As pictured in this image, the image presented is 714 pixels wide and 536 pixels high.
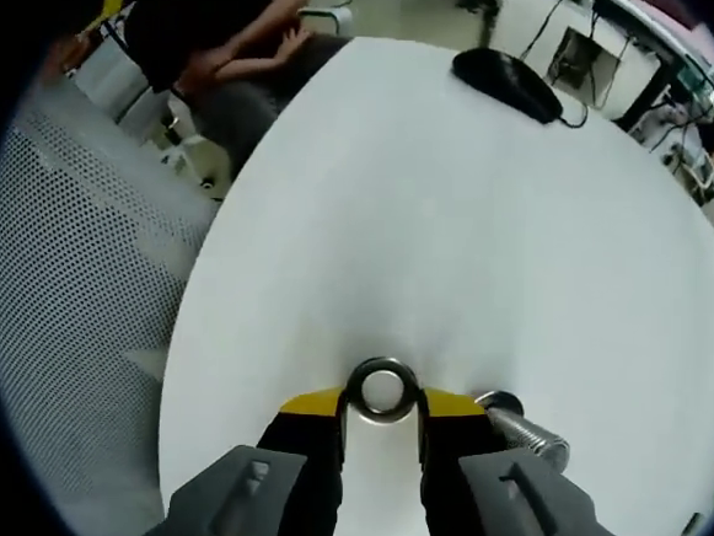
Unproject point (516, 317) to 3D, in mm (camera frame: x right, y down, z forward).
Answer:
(89, 28, 124)

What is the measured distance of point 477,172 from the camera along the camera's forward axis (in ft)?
0.499

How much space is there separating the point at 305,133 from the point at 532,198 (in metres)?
0.171

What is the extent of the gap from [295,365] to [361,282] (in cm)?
5.8

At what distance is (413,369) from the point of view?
12.4 centimetres

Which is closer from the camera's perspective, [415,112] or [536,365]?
[536,365]

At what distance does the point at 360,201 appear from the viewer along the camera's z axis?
0.505 ft

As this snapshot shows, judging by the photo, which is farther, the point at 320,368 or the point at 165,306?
the point at 165,306

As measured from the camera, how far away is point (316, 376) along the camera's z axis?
0.419 feet

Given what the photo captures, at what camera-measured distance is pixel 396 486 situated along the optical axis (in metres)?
0.105

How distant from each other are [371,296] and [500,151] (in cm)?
14.1

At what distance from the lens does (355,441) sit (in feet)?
0.378

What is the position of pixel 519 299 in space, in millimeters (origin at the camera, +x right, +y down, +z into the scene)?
(92, 17, 127)

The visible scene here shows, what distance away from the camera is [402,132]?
0.549 ft

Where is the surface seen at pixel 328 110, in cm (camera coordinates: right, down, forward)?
(-2.5, -12.8, 18.2)

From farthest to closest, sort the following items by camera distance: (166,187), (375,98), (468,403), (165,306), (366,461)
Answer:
1. (375,98)
2. (165,306)
3. (166,187)
4. (366,461)
5. (468,403)

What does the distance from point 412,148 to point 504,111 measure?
10.4 cm

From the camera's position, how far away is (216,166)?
118.7cm

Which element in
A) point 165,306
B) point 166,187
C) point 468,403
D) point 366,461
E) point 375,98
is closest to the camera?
point 468,403

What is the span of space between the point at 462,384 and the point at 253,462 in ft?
0.351

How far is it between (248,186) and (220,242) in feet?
0.147

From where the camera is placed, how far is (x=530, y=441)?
59mm

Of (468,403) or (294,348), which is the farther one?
(294,348)
